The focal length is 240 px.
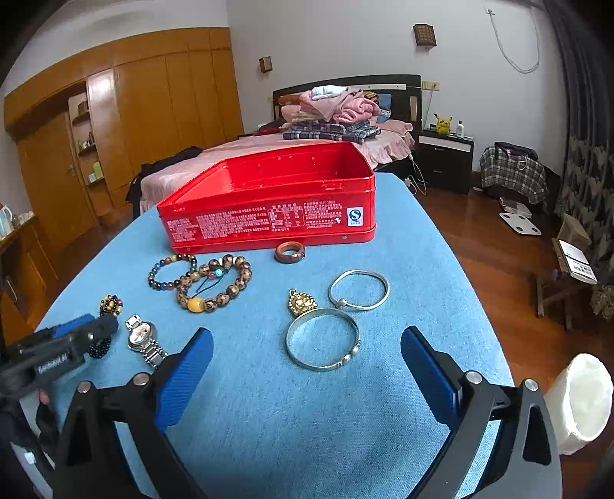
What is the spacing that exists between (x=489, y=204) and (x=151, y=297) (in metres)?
2.096

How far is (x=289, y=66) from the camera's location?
223.9 centimetres

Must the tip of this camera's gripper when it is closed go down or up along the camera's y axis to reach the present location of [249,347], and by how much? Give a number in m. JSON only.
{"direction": "down", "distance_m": 0.021}

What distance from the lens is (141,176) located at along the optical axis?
1.411m

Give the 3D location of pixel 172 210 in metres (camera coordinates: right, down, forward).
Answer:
(-0.148, -0.056, 0.225)

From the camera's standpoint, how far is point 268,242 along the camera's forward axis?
0.794 feet

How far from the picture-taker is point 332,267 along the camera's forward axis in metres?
0.209

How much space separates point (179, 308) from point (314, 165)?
1.086 ft

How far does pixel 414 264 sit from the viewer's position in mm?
198

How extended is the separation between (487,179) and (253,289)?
2082 mm

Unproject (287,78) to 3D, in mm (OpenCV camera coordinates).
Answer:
(-250, -2361, 2364)

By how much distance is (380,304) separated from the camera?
166 millimetres

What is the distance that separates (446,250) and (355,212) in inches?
4.02

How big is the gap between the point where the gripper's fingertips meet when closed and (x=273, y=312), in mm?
52

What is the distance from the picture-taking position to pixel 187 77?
2.239 metres

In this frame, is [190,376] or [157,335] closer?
[190,376]

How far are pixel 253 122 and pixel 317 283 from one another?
3752mm

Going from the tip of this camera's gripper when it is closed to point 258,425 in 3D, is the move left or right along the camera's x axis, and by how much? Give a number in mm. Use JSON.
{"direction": "left", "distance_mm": 28}

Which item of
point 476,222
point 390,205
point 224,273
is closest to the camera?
point 224,273

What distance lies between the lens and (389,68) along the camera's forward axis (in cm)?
162.4

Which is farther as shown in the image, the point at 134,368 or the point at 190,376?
the point at 134,368

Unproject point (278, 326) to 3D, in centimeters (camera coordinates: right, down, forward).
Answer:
(-2.0, 4.6, 16.3)

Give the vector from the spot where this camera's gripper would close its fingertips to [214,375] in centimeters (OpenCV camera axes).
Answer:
(-6.1, 3.7, 0.3)

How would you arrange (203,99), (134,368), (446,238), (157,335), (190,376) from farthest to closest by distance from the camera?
(203,99) → (446,238) → (157,335) → (134,368) → (190,376)

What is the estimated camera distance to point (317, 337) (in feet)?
0.497

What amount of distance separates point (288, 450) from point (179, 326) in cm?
13.0
